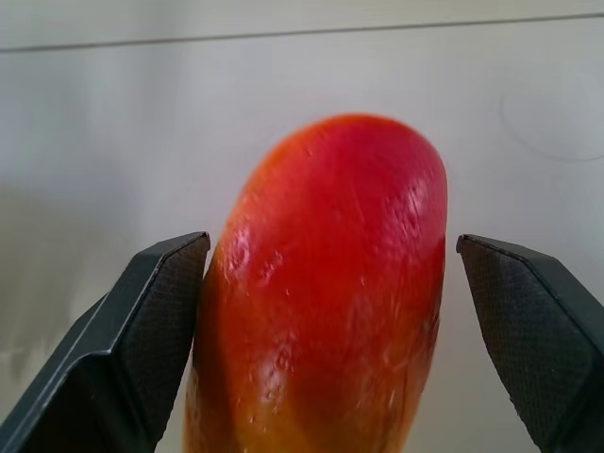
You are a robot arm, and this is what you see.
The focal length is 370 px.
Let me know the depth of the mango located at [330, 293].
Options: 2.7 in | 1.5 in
2.7 in
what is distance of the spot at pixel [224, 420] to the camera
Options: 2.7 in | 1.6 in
2.7 in
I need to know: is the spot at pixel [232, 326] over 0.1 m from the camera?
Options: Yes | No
No
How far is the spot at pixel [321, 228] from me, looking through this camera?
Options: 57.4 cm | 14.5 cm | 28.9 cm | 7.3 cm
7.3 cm
